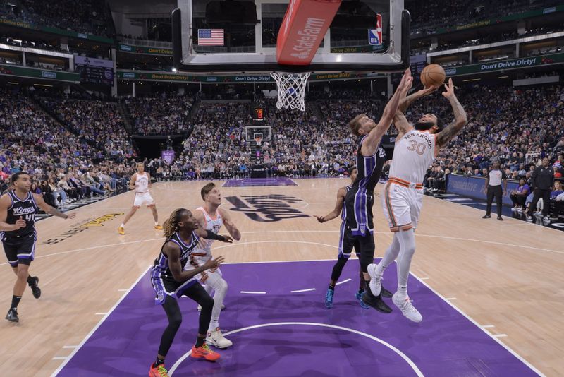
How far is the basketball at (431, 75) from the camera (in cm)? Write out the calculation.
Endpoints: (420, 75), (445, 75)
Actual span ≈ 27.1 cm
Span in the image = 445 - 420 = 25 px
Focal length ≈ 410 px
Depth = focal length * actual span / span in the image = 410 * 27.1 / 25 = 444.4 cm
